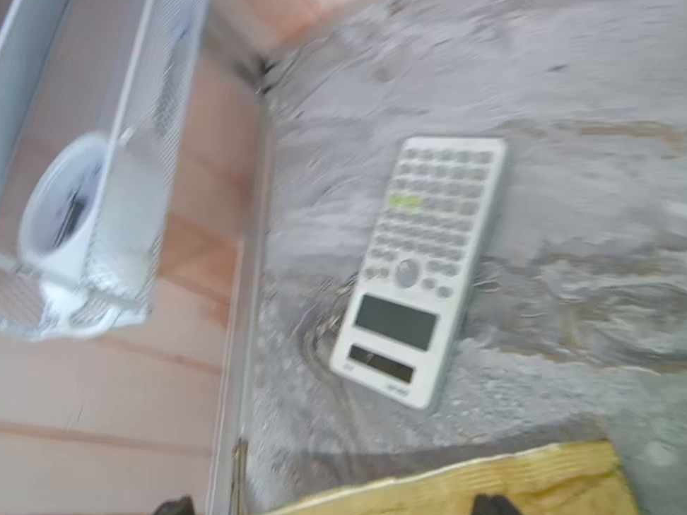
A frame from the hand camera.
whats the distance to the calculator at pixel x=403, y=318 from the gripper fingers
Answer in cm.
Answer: around 20.4 centimeters
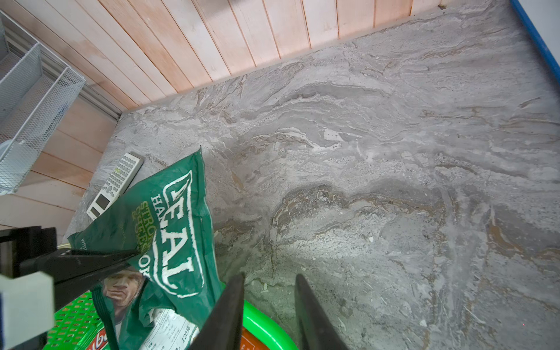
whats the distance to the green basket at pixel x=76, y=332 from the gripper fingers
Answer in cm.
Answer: around 40.5 centimeters
